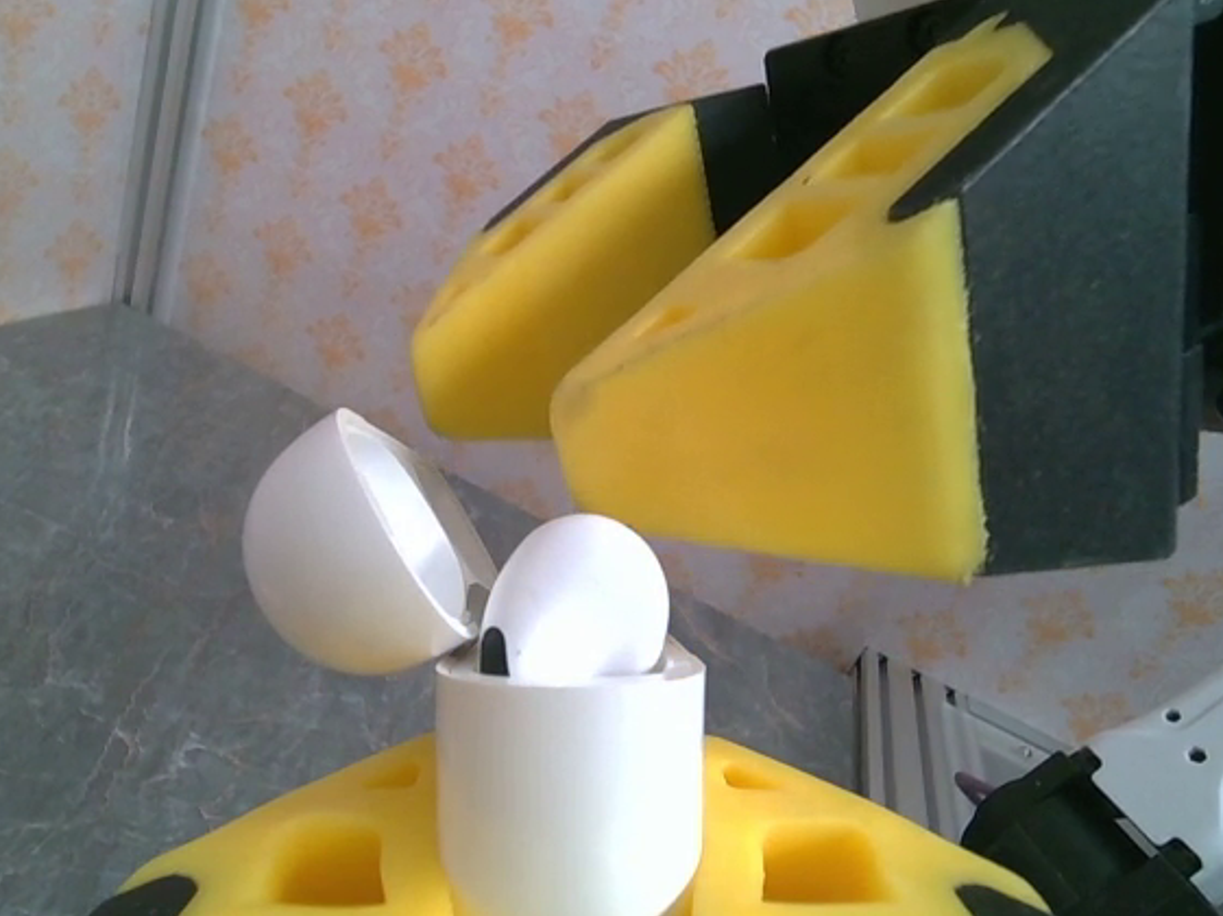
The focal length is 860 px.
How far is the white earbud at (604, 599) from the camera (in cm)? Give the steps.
Real size ~ 1.4 cm
Edge pixels: (489, 599), (668, 599)
Size in the image = 668 - 489 = 179 px
Depth = focal length * real size / size in the image = 860 * 1.4 / 179 = 6.7 cm
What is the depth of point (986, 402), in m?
0.074
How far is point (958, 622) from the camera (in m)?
0.683
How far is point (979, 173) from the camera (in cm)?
6.8
